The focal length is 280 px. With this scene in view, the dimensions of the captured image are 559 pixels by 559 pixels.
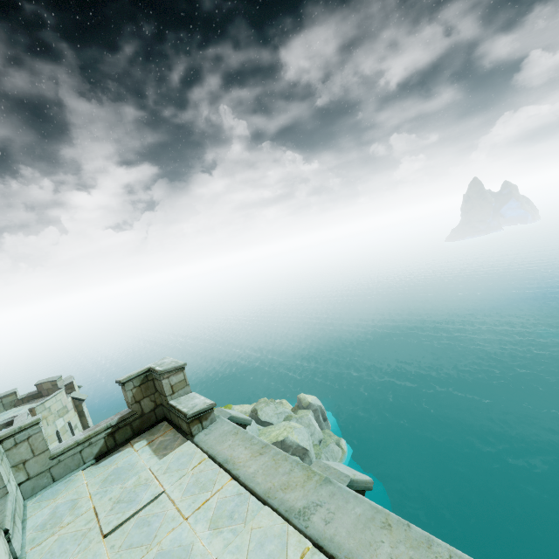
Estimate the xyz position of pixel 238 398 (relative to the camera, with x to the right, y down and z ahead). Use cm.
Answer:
(-952, 2735, 6412)

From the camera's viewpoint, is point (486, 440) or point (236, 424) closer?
point (236, 424)

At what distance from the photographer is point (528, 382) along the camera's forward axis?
46844 millimetres

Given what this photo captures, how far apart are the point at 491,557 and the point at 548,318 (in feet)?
164

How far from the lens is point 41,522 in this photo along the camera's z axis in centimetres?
465

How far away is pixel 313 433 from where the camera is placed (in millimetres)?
29750

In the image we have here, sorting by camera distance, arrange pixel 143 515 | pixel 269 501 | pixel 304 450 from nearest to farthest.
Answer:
pixel 269 501
pixel 143 515
pixel 304 450

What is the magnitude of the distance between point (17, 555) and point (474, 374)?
198 feet

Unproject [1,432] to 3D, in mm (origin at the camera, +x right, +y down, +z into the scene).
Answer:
(-5330, 2937, 5355)

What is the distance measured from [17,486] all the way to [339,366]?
65025 millimetres

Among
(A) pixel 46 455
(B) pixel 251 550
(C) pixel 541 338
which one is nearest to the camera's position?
(B) pixel 251 550

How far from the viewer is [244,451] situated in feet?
16.6

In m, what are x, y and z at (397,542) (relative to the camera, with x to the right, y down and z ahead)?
(1.28, 2.85, 3.03)

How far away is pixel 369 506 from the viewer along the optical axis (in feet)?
11.5

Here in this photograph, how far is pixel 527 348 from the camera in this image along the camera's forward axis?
52188 millimetres

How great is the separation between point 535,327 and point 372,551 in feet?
240

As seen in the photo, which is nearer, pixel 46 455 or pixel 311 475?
pixel 311 475

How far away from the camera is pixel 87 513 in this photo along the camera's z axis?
462cm

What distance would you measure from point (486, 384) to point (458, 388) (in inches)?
223

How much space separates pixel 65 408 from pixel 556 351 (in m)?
70.0

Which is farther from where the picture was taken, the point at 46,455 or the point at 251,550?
the point at 46,455

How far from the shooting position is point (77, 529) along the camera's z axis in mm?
4348

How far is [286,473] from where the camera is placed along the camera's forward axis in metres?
4.32
